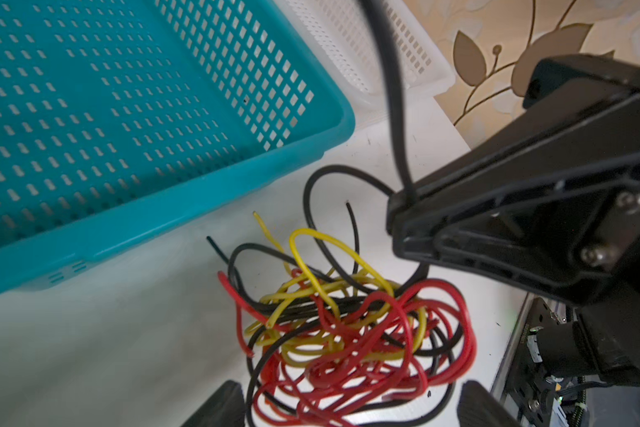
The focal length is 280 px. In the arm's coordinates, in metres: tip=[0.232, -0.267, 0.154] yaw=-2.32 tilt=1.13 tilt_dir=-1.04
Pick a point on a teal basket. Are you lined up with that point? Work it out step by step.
Teal basket: at (136, 105)
Spot straight below the gripper: (246, 418)
Gap right in the picture ≈ -0.142 m
Gap up in the picture ≈ 0.220 m
Picture right, in the arm's axes = (cos(yaw), sin(yaw)) = (cos(-2.32), sin(-2.32)) = (-0.681, -0.732)
Picture up, in the arm's axes = (-sin(yaw), cos(yaw)) = (0.732, -0.681)
Move = gap right × picture right + gap up × picture up = -0.142 × (-0.681, -0.732) + 0.220 × (0.732, -0.681) = (0.258, -0.046) m
Goal = tip + move = (0.232, -0.267) + (0.258, -0.046) = (0.490, -0.313) m
Length of the move = √(0.258² + (-0.046)²) = 0.262 m
Lined up (within 0.02 m)? 0.262 ≥ 0.02, so no
